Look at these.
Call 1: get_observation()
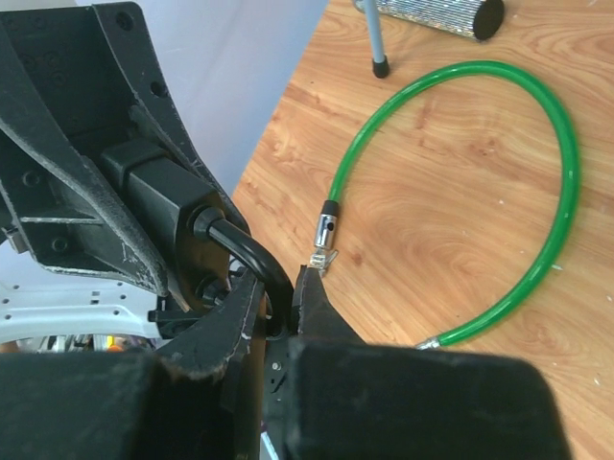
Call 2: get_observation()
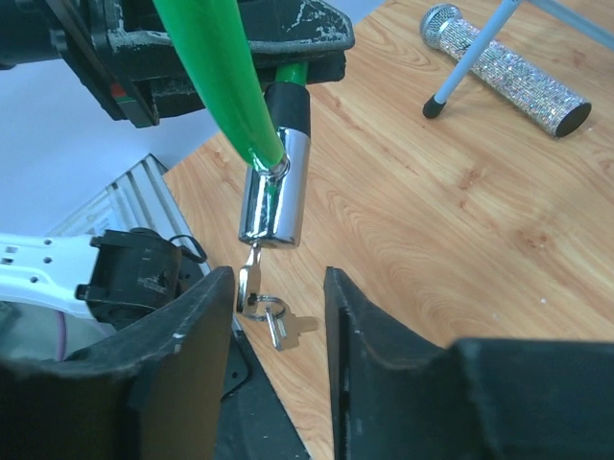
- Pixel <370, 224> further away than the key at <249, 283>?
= Yep.
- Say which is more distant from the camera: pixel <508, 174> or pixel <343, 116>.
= pixel <343, 116>
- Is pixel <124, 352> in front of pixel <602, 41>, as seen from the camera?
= Yep.
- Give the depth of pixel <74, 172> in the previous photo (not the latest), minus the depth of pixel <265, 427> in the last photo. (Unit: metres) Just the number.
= -0.240
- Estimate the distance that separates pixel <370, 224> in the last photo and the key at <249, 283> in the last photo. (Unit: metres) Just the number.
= 0.316
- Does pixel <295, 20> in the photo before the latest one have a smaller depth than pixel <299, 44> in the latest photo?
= Nope.
